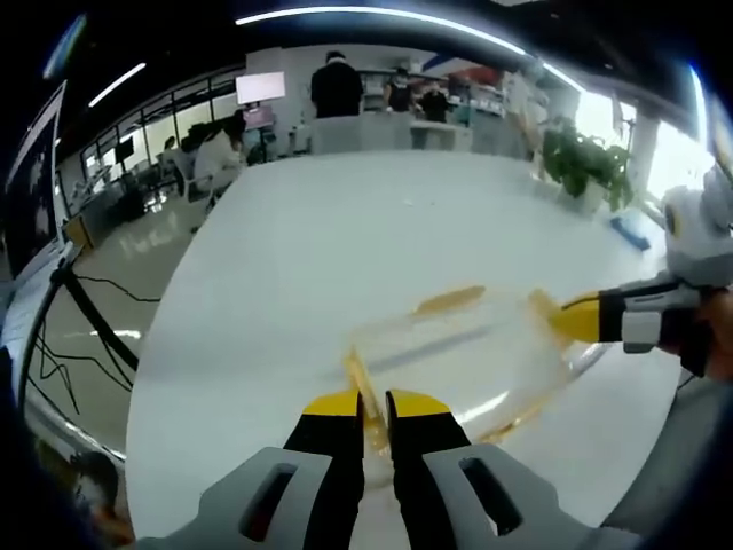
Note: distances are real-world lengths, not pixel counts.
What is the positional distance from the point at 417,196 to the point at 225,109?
3.690 metres

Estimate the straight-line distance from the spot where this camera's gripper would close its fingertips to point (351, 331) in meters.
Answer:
0.117

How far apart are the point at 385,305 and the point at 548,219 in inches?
19.21

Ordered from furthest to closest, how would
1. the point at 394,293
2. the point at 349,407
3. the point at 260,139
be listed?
1. the point at 260,139
2. the point at 394,293
3. the point at 349,407

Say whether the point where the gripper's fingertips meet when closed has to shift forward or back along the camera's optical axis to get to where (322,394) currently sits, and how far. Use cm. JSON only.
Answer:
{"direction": "forward", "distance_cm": 6.2}

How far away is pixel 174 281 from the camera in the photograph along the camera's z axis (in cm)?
30.3

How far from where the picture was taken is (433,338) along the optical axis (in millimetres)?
223

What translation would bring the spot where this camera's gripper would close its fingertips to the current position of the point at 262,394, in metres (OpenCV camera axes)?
(-0.096, 0.054, 0.058)

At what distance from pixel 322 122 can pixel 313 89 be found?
42.70 inches

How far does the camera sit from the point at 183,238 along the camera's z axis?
6.194 ft

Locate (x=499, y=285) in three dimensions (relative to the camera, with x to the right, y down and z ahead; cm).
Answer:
(16.6, 1.1, 29.0)

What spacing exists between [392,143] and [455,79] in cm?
297.4

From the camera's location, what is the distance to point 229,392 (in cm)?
18.0

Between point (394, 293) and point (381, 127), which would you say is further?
point (381, 127)

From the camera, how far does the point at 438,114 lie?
2.563 meters

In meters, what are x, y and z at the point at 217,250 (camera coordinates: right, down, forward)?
(-0.277, -0.048, 0.366)

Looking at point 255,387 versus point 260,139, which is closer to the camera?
point 255,387

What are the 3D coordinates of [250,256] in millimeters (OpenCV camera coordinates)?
(-193, -34, 346)

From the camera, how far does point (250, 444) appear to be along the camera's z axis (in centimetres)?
14.5

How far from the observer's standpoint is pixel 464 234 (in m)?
0.390

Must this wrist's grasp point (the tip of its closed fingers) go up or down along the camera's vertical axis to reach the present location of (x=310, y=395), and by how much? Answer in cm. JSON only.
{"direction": "down", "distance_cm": 5.0}

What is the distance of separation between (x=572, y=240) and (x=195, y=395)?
682 millimetres

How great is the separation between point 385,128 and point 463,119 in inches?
104.41

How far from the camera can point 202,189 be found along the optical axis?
1.519 m

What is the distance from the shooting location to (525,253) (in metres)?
0.348

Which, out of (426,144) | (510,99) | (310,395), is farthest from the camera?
(426,144)
